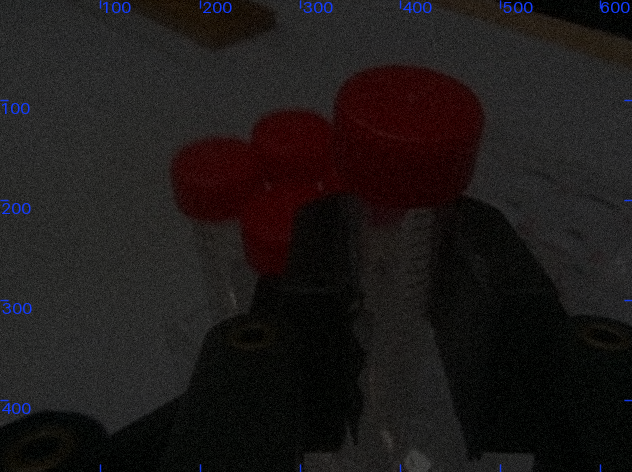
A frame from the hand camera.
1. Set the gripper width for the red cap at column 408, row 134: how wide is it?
0.019 meters or so.
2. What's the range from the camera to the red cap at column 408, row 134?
It's 0.073 meters away.
